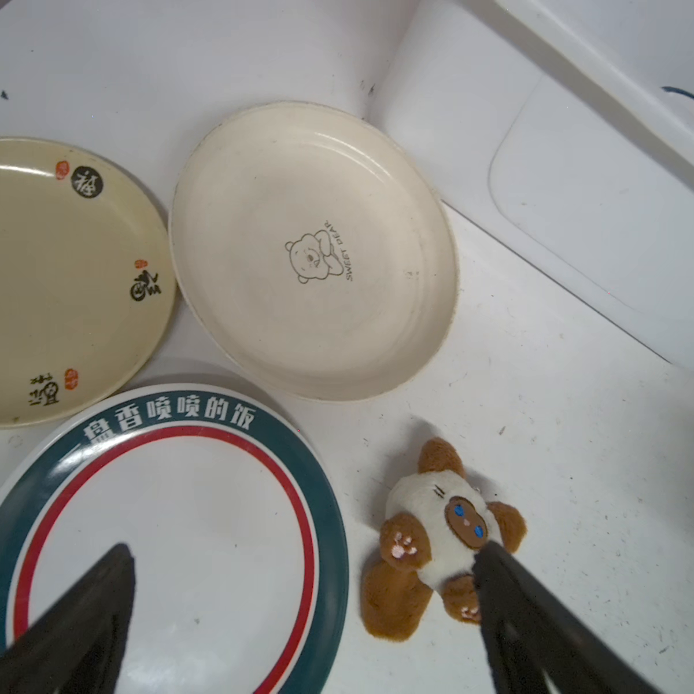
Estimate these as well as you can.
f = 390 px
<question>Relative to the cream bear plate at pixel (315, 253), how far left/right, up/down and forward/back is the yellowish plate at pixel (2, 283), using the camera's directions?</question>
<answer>Left by 172 millimetres; down by 29 millimetres; back by 64 millimetres</answer>
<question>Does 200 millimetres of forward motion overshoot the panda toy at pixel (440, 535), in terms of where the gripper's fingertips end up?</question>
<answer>Yep</answer>
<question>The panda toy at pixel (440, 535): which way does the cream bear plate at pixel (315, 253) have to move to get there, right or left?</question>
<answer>Right</answer>
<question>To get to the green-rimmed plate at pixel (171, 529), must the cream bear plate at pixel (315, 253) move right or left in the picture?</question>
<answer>Left</answer>
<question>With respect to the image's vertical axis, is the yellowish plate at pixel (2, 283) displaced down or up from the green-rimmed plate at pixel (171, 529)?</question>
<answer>Up</answer>
